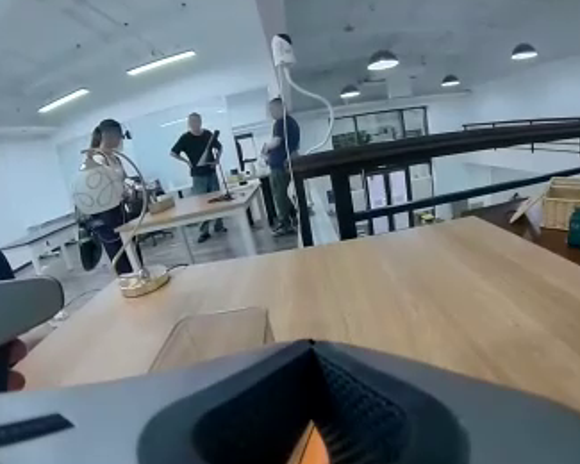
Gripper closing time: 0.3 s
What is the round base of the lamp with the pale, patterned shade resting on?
The lamp's base is resting on the wooden table.
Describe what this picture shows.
A light wooden table with a lamp and a clear container on it is seen past a grey gripper, with three people standing around another table in a bright, open room.
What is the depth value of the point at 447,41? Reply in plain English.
Close to 4.3m.
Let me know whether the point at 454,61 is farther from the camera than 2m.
yes
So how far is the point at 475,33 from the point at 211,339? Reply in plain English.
My estimate is 7.0m.
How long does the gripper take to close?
The gripper takes 0.3 s to close.
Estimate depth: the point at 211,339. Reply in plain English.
It's roughly 0.4m from the lens.
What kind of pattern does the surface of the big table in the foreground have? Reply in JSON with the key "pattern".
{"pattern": "wood grain"}
